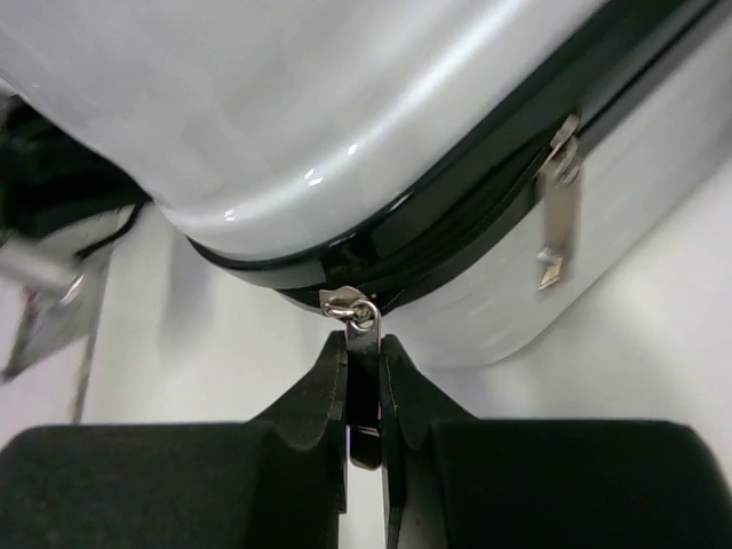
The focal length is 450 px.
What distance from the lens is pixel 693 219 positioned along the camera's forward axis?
216mm

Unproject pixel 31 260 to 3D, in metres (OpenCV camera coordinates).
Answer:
(-0.336, -0.019, 0.435)

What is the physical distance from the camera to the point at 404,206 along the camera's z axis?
10.6 cm

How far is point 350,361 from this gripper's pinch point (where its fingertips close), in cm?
2.7

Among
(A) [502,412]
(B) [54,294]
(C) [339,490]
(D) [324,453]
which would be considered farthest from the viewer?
(B) [54,294]

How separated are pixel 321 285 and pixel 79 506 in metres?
0.092

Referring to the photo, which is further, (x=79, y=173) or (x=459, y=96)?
(x=79, y=173)

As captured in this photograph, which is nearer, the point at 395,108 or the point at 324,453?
the point at 324,453

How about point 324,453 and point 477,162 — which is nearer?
point 324,453

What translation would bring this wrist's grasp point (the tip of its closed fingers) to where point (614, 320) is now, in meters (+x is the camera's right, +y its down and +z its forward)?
(0.117, -0.002, 0.063)

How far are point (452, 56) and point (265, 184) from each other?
48mm

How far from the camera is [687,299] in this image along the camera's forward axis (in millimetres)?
202

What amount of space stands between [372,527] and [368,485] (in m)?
0.020

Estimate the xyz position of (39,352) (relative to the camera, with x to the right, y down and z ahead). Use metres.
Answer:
(-0.335, 0.073, 0.445)

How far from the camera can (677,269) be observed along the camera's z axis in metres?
0.210

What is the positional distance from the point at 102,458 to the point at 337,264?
85 mm

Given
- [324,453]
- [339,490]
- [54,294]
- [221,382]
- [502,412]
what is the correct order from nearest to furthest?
[324,453]
[339,490]
[502,412]
[221,382]
[54,294]

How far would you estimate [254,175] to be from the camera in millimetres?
101

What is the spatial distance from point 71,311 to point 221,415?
0.864 feet

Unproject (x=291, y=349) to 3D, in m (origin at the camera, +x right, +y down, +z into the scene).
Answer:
(-0.055, 0.046, 0.297)

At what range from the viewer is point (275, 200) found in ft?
0.340

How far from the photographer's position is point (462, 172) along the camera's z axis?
4.10 inches

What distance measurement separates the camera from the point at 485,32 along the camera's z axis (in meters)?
0.087

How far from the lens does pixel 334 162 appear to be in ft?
0.324

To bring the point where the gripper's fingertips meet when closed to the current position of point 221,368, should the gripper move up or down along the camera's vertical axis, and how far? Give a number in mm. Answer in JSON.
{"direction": "down", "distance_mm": 42}

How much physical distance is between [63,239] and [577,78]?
1.767 feet

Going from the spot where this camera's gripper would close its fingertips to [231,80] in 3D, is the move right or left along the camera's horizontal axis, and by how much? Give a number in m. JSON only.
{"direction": "left", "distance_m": 0.025}
